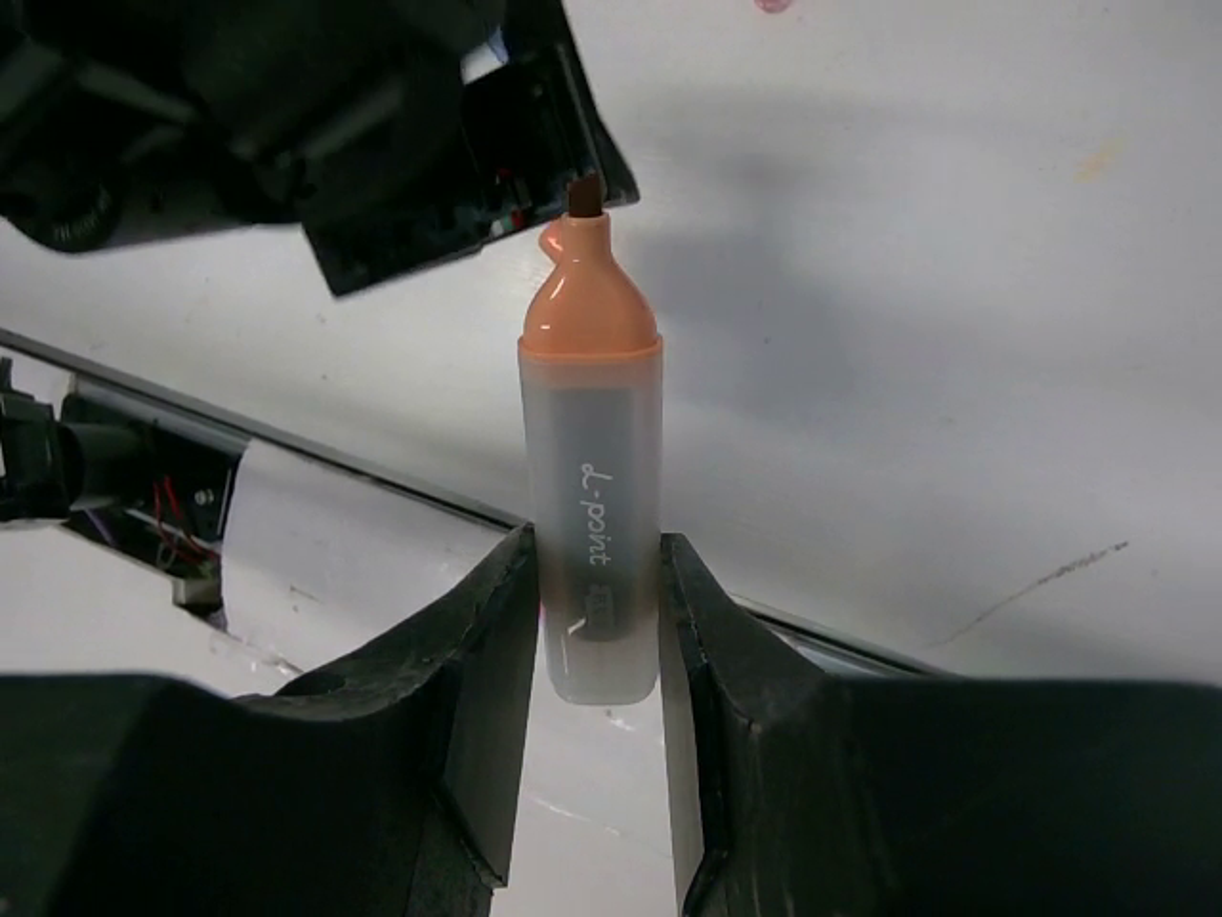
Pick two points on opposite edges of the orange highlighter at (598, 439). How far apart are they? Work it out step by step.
Actual size: about 2.2 cm
Edge pixels: (527, 439), (659, 439)
Apparent size = 659 - 527 = 132 px
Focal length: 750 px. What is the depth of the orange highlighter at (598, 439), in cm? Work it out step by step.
Distance = focal length * actual size / apparent size = 750 * 2.2 / 132 = 12.5 cm
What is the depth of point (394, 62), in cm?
14.5
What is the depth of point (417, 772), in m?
0.061
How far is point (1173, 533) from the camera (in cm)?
33.3
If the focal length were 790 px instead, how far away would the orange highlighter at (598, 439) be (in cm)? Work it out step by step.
Distance = focal length * actual size / apparent size = 790 * 2.2 / 132 = 13.2 cm
